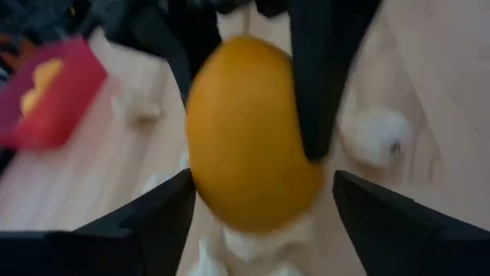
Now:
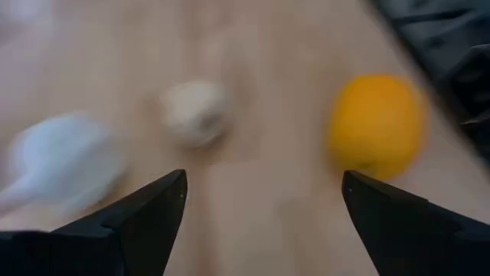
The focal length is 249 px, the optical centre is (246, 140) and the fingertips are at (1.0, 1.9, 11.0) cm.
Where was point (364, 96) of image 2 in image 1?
out of view
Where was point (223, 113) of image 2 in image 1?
[401, 142]
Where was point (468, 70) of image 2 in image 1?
out of view
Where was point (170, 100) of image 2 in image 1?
[355, 127]
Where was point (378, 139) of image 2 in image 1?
out of view
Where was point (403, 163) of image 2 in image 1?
out of view
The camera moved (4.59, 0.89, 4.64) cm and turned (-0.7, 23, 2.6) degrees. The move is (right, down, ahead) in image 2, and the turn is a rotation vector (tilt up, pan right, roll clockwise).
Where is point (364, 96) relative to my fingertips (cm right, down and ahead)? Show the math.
Same point in image 1: out of view, so can't triangulate
Depth ≈ 14.7 cm
Right of the camera = (x − centre x) × depth / focal length = (364 − 246) × 14.7 / 249 = 7.0 cm
Down from the camera = (y − centre y) × depth / focal length = (96 − 140) × 14.7 / 249 = -2.6 cm
From the fingertips = (right, down, depth) − fingertips = (7.0, -2.6, 14.7) − (1.0, 1.9, 11.0) = (6.0, -4.5, 3.7) cm
Would closing now pinch that exact spot? no
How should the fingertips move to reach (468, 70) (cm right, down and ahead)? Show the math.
Same point in image 1: out of view, so can't triangulate
Depth ≈ 17.3 cm
Right of the camera ≈ 15.7 cm
Down from the camera ≈ -4.9 cm
From the fingertips = (right, down, depth) − fingertips = (15.7, -4.9, 17.3) − (1.0, 1.9, 11.0) = (14.7, -6.8, 6.3) cm
Would closing now pinch that exact spot? no
